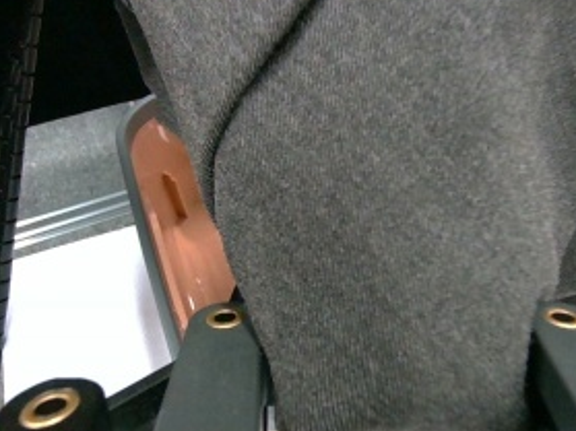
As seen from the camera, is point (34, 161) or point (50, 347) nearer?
point (50, 347)

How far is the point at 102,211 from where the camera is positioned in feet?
3.802

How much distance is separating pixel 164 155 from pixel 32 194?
1.083 meters

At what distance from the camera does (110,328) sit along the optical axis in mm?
267

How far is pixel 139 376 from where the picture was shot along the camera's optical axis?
24.9cm

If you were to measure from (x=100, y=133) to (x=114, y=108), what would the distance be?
0.345ft

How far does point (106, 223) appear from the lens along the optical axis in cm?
114.0

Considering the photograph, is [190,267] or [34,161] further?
[34,161]

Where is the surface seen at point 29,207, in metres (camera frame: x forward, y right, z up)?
(1.171, -0.635, 0.021)

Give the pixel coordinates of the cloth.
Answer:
[399, 225]

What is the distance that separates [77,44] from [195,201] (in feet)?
3.158

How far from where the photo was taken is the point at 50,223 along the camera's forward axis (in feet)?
3.742

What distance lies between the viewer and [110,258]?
296 mm

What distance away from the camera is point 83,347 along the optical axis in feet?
0.856

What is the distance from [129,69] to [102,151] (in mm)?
255

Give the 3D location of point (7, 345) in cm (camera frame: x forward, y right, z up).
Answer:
(26.4, -15.5, -7.2)

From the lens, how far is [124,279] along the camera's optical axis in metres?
0.287
